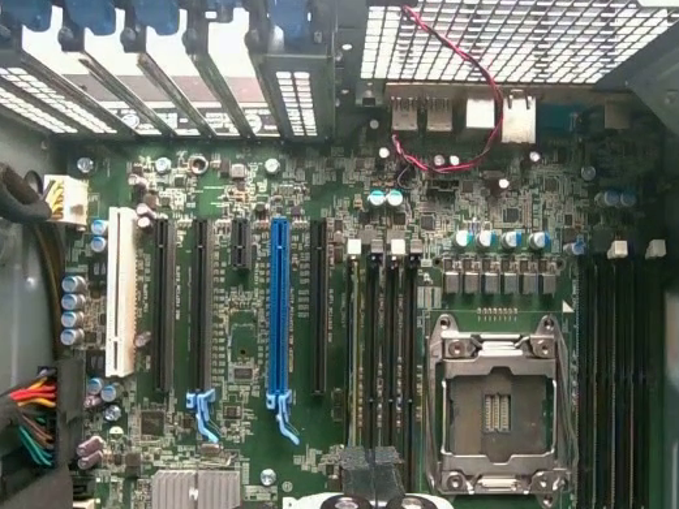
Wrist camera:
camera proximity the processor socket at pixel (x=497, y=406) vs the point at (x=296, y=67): the point at (x=296, y=67)
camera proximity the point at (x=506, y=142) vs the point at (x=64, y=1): the point at (x=64, y=1)
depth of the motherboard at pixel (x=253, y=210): 27.7 cm
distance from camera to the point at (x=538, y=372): 26.5 cm
